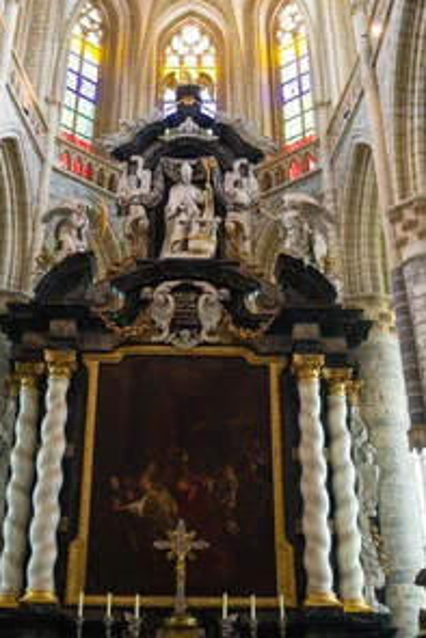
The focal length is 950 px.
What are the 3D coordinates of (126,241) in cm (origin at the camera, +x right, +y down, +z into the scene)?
(-163, -147, 1778)

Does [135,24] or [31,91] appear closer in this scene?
[31,91]

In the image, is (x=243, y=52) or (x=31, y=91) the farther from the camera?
(x=243, y=52)

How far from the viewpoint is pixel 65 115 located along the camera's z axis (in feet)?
79.8

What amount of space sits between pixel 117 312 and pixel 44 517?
141 inches

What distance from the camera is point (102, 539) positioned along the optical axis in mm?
14239

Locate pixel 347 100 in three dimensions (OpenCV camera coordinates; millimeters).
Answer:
(3022, -4912, 21047)

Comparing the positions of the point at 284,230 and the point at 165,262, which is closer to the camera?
the point at 165,262

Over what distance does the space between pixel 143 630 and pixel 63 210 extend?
35.9 feet

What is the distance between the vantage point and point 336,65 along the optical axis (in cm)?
2301

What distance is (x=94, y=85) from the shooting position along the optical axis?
25618mm

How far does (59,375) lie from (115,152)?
5.52 m

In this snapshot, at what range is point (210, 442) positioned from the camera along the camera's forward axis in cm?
1502

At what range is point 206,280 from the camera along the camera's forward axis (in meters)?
16.1

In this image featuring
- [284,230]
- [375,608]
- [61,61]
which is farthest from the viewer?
[61,61]

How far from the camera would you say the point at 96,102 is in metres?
25.5

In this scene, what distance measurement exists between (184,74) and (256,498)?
14870 mm

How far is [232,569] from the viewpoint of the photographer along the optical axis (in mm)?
14102

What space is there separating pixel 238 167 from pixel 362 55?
340 centimetres

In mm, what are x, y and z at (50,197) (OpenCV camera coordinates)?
(-3847, -2870, 22242)

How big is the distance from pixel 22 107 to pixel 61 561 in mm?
10611

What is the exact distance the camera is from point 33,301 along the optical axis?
15859mm

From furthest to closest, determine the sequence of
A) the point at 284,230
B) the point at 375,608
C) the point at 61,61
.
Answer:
1. the point at 61,61
2. the point at 284,230
3. the point at 375,608
